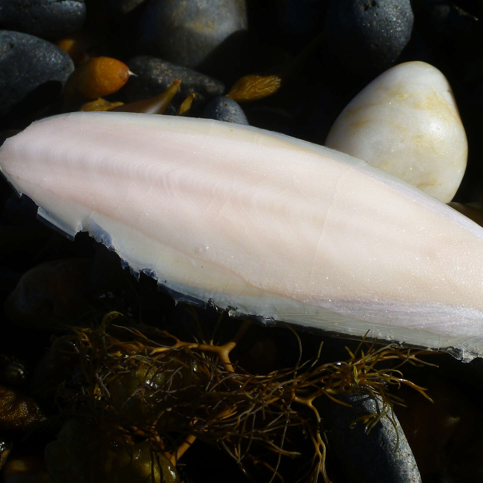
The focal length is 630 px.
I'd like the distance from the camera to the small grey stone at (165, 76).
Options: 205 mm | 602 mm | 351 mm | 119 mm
205 mm
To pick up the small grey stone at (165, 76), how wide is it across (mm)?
17 mm.
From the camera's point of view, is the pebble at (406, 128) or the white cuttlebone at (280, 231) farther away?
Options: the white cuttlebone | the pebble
the pebble
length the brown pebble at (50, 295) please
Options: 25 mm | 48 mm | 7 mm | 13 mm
25 mm
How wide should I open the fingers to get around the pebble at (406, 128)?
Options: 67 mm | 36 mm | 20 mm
36 mm
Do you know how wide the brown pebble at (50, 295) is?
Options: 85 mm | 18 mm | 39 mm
18 mm
